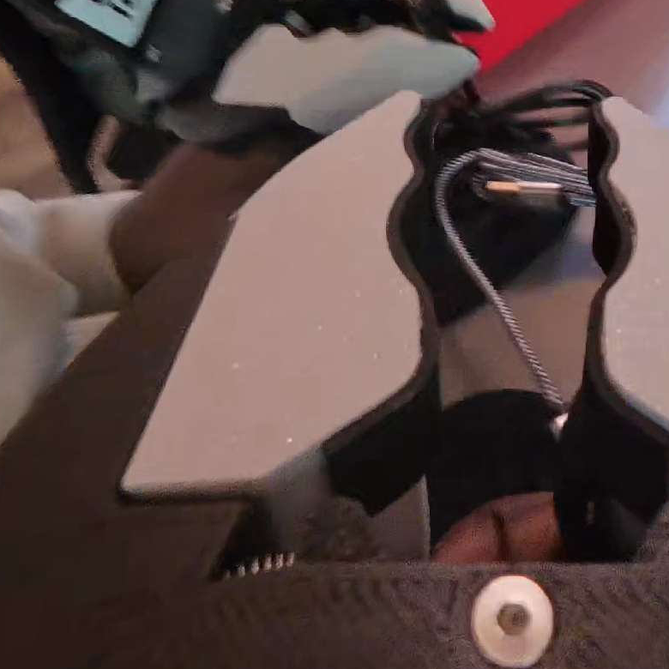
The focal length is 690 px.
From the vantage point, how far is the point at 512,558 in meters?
0.198

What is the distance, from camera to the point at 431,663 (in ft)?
0.181

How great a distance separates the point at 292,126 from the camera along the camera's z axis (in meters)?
0.198

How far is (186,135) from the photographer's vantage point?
0.231 metres

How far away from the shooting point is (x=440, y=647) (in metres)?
0.056

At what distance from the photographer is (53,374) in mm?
284

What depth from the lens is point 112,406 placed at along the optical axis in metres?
0.081

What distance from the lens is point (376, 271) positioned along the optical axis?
3.47 inches
